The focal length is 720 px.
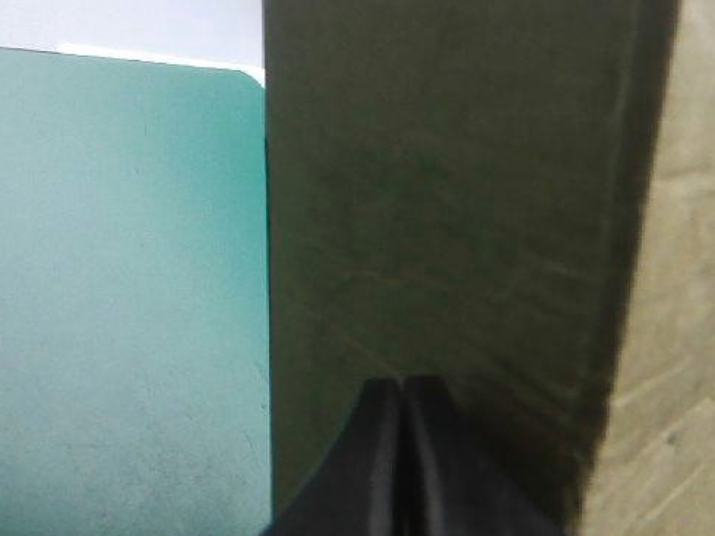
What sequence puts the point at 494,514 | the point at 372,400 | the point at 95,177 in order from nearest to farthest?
the point at 494,514
the point at 372,400
the point at 95,177

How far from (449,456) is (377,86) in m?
0.061

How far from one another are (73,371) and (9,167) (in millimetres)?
169

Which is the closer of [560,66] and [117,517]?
[560,66]

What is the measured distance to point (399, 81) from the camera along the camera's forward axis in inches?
4.50

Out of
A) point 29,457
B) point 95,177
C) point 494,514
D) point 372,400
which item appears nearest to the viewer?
point 494,514

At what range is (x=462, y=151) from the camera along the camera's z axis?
4.17 inches

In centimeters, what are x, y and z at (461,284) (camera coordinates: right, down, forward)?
(1.6, 0.3, 11.2)

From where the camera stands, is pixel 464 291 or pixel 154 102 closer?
pixel 464 291

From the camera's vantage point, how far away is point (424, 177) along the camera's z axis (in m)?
0.114

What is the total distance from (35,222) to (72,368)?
0.118 meters

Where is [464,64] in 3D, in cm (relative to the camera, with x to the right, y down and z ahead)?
(1.5, -2.9, 10.2)

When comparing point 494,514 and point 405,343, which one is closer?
point 494,514

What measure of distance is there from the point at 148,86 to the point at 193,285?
0.780 ft

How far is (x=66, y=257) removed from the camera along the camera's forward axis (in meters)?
0.543

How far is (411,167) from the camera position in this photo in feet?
0.382

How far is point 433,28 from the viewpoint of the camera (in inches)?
4.16

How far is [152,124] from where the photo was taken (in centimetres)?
70.4

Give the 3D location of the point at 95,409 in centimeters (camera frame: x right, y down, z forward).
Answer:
(-17.1, 9.3, 49.2)

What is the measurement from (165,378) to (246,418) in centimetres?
7.5

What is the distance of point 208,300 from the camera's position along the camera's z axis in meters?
0.626

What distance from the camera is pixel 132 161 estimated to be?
25.72 inches

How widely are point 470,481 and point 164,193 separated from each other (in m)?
0.613
